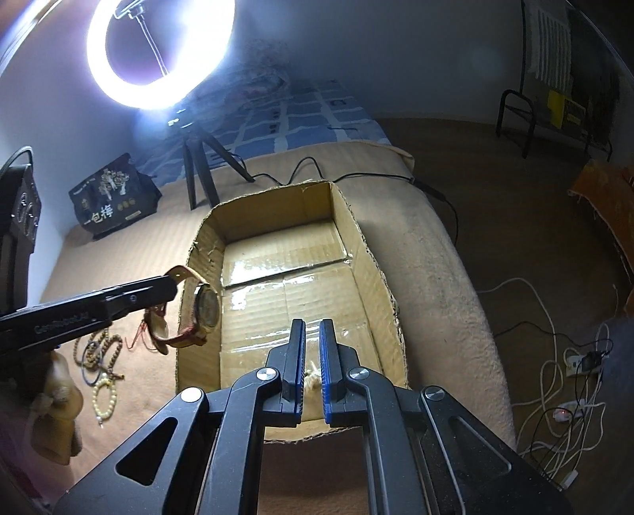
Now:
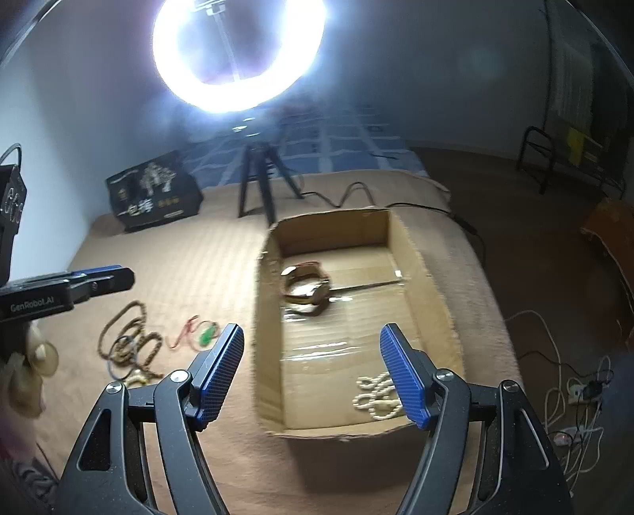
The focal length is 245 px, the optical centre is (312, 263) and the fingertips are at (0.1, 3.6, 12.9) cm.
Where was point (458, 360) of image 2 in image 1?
[400, 352]
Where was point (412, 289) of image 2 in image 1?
[356, 267]
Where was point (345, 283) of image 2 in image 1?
[286, 266]
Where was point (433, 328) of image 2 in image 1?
[377, 313]
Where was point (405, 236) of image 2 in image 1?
[346, 209]
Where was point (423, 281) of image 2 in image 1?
[364, 258]
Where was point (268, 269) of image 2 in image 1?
[206, 259]
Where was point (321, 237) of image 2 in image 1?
[260, 219]
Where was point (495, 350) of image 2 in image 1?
[464, 332]
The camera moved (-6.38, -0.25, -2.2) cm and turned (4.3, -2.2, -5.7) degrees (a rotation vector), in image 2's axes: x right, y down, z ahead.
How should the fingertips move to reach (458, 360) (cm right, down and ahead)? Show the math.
In image 1: (400, 352)
Lens distortion: too large to triangulate
Depth by eye ≈ 16.9 cm
Right of the camera ≈ 12.5 cm
Down from the camera ≈ 8.3 cm
Offset = (right, down, depth) - fingertips = (12.5, 8.3, 16.9) - (0.1, 3.6, 12.9) = (12.4, 4.7, 4.0) cm
Between the fingers? no
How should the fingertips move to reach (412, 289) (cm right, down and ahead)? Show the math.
In image 1: (356, 267)
Lens distortion: too large to triangulate
Depth by eye ≈ 26.9 cm
Right of the camera ≈ 11.8 cm
Down from the camera ≈ 3.0 cm
Offset = (right, down, depth) - fingertips = (11.8, 3.0, 26.9) - (0.1, 3.6, 12.9) = (11.7, -0.6, 14.0) cm
Between the fingers? no
